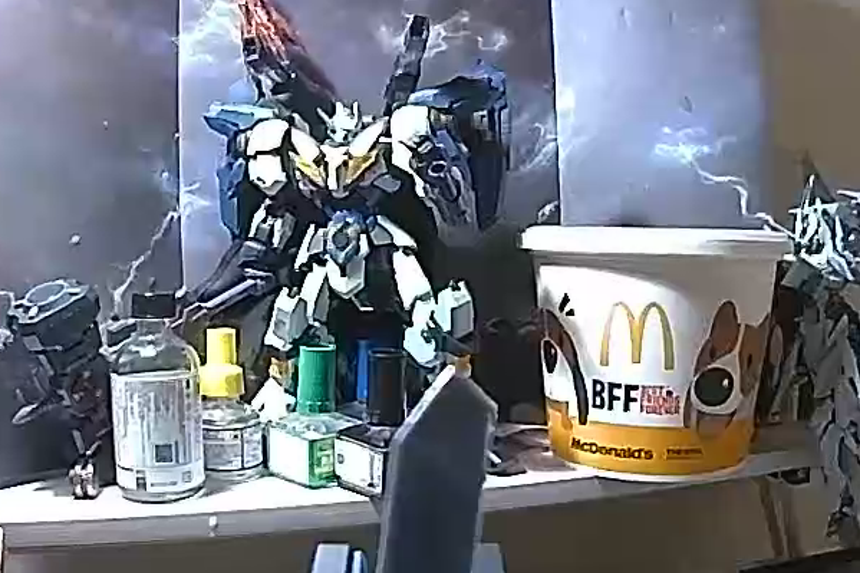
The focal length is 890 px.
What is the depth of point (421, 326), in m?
0.513
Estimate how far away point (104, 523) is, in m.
0.443
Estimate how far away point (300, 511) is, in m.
0.474
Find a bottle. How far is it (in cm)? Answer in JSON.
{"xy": [155, 375], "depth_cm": 46.2}
